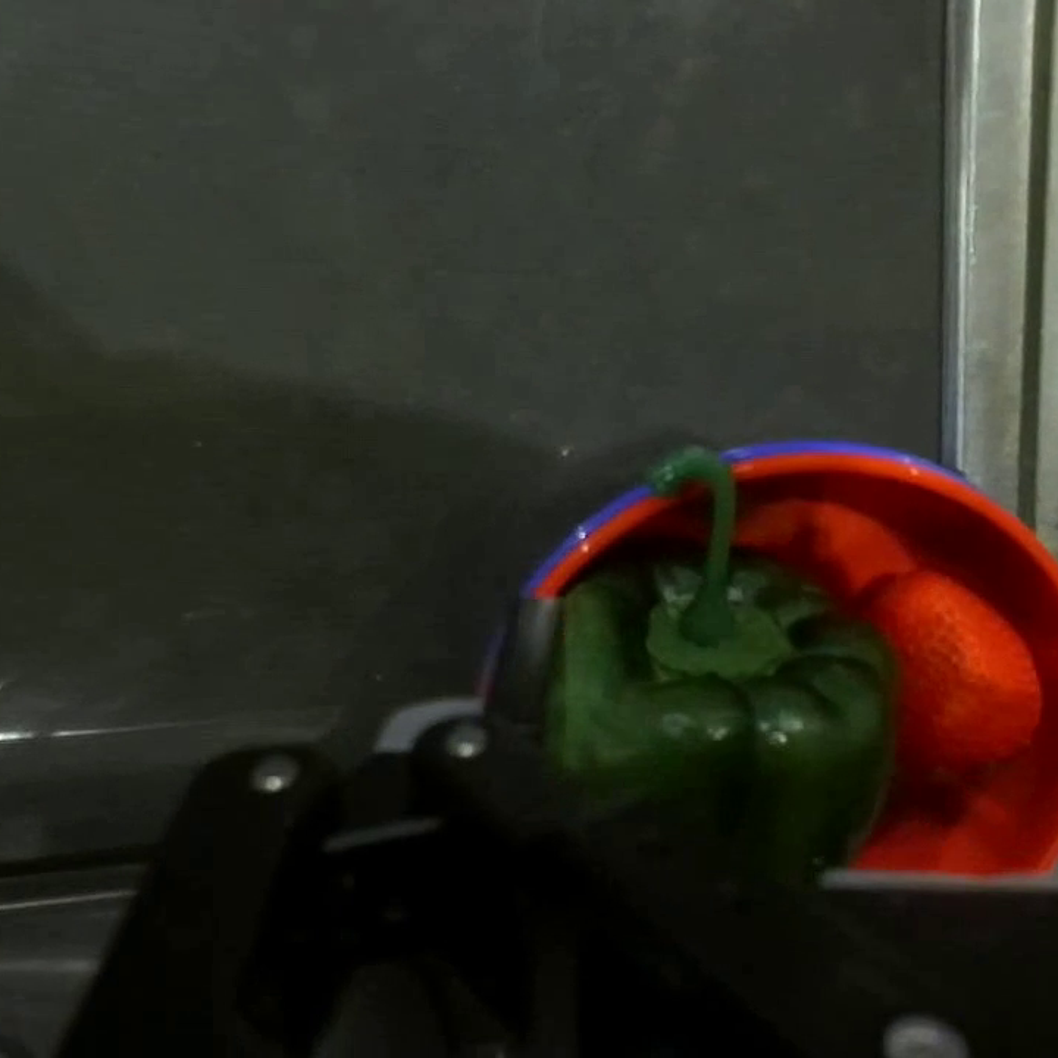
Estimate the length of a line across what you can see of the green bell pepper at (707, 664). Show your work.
True size ~ 7.0 cm
Endpoints: (586, 578), (882, 788)
Size in the image = sqrt((882 - 586)**2 + (788 - 578)**2) = 363 px
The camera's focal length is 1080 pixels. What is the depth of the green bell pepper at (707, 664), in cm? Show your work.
Distance = focal length * true size / size in the image = 1080 * 7.0 / 363 = 20.8 cm
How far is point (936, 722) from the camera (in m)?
0.236
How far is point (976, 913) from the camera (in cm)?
9.3
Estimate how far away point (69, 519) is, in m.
0.251
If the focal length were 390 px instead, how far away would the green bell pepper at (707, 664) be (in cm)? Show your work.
Distance = focal length * true size / size in the image = 390 * 7.0 / 363 = 7.5 cm
